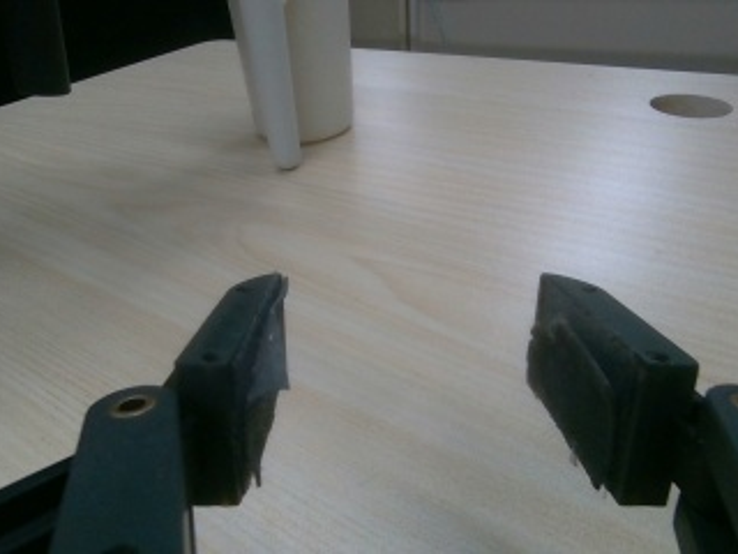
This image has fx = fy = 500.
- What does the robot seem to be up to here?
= Possibly approaching a white container
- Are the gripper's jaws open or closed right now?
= The gripper is open, with a wide gap between its two jaws.
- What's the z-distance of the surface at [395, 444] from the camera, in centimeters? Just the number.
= 14.9
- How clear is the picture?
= Slightly soft and grainy, with dim lighting
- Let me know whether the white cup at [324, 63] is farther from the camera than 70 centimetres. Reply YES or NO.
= NO
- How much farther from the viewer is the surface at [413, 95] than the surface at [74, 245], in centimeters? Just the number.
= 14.2
